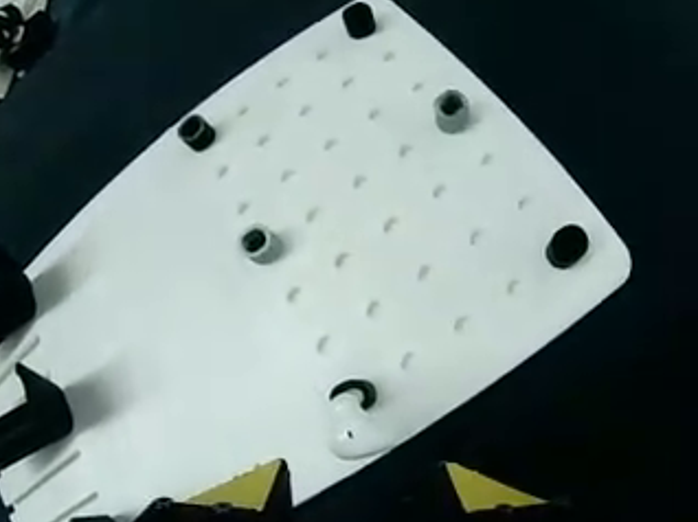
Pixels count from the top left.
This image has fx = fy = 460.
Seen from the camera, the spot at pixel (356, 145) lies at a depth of 164 millimetres.
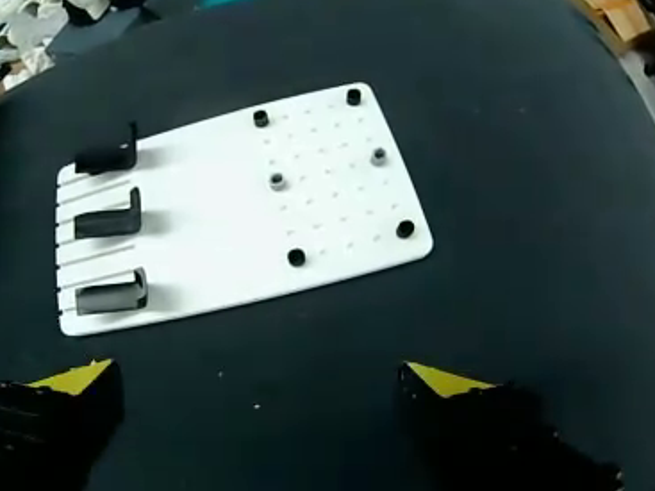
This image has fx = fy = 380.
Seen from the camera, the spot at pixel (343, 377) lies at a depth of 251 millimetres.
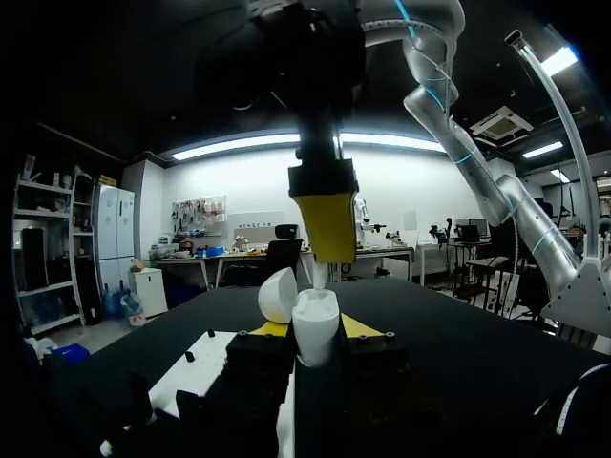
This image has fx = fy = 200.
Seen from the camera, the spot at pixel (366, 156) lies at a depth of 3147 millimetres.
